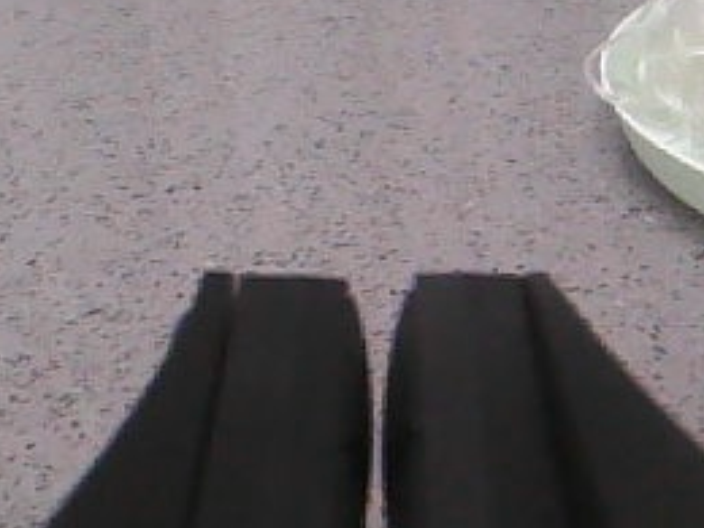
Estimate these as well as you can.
depth to the spot at 161,217 (inches): 14
estimated depth of the spot at 662,255 (inches): 12
true distance the spot at 656,20 to the spot at 188,174 (inches): 6
the spot at 188,174 observed depth (inches): 14
